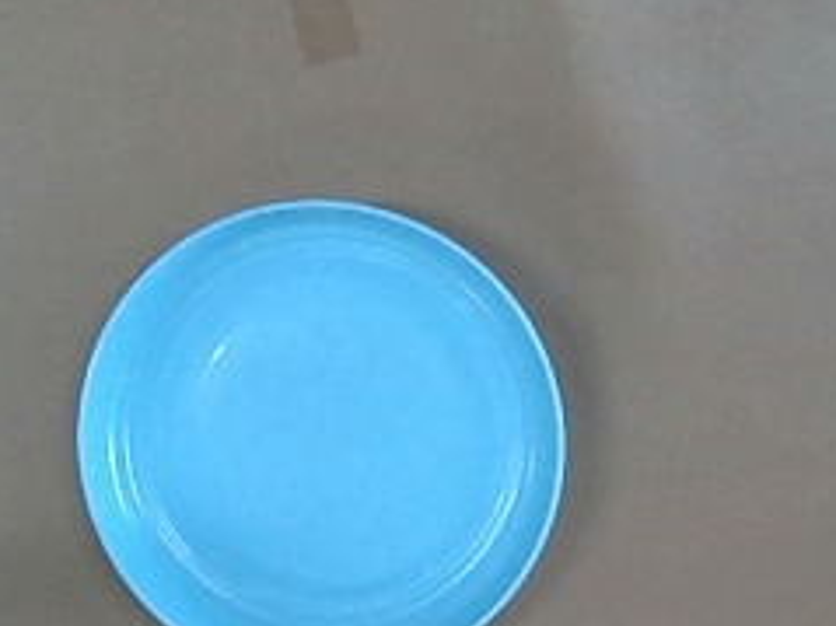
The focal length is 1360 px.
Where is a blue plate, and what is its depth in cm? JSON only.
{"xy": [320, 442], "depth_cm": 56.9}
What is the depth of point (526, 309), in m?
0.57
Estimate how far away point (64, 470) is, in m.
0.58
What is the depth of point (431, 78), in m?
0.56
